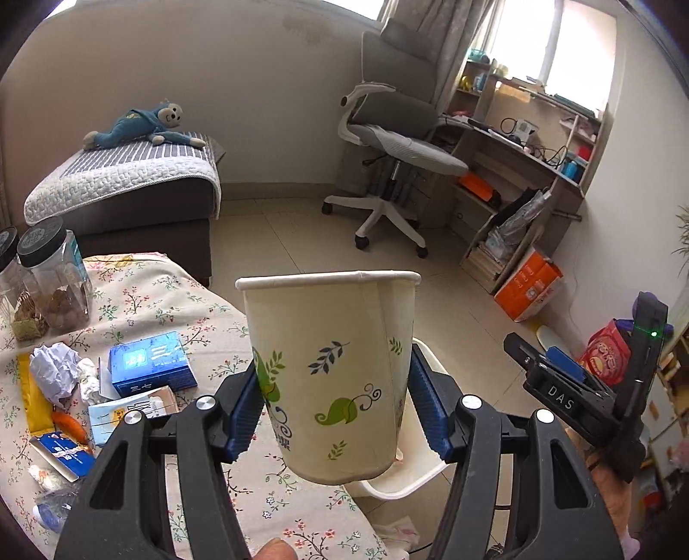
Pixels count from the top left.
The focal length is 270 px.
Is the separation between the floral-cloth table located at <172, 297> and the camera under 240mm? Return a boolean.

False

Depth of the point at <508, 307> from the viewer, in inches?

42.5in.

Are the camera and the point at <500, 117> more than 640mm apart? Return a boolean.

True

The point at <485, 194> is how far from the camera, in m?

1.277m.

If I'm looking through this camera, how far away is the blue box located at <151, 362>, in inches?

9.5in.

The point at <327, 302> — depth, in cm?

7.1cm.

